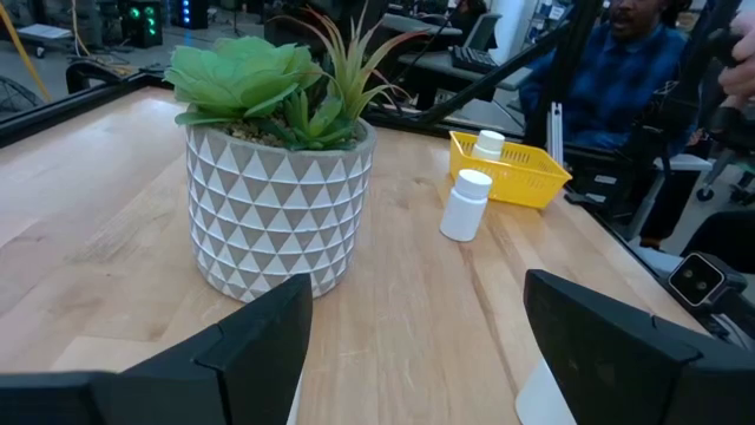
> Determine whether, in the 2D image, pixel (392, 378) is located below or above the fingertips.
Below.
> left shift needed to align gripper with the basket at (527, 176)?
No.
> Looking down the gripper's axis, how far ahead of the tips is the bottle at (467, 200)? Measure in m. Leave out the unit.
0.281
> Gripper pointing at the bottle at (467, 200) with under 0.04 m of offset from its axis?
No.
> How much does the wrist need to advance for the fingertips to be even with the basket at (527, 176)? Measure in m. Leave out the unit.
0.387
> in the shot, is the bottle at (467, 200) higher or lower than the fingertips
Higher.
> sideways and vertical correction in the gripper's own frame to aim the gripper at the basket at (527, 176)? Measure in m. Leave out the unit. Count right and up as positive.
(0.179, -0.065)
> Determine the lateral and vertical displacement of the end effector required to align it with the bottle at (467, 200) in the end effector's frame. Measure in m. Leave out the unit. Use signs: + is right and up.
(0.079, -0.064)
